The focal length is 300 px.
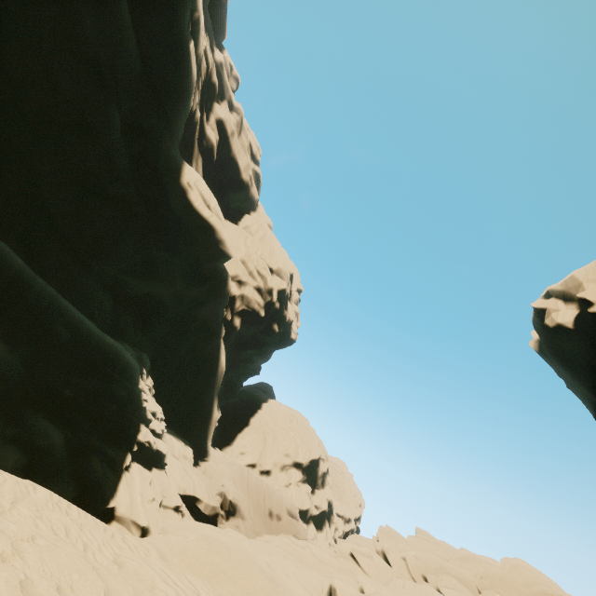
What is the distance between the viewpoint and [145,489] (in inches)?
542

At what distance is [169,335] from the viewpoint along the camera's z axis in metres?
25.3

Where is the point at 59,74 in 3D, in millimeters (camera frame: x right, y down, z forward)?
(-10784, -10069, 13453)

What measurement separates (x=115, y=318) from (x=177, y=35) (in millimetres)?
17994

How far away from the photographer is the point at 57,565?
310 cm

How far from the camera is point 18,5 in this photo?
11688 mm

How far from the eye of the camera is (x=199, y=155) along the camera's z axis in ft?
117

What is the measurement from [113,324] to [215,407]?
15.3 metres

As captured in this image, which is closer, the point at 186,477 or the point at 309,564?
the point at 309,564

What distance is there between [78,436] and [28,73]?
15583 mm

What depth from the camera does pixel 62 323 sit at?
1288 centimetres

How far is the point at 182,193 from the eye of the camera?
21.8m

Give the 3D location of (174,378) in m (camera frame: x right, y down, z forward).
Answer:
(-10.70, 6.99, 25.84)

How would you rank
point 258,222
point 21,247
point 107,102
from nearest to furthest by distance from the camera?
point 21,247 < point 107,102 < point 258,222

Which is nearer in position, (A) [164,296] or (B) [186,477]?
(B) [186,477]

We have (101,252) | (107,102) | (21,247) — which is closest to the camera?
(21,247)

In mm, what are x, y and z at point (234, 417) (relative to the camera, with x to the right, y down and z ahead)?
(-8288, 15548, 38719)

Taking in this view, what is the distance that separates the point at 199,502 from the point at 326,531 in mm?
32765

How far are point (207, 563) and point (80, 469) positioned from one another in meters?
8.05

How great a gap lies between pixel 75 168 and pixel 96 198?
5.32 feet

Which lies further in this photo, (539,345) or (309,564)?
(539,345)

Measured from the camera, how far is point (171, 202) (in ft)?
72.5

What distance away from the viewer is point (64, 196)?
15.2m
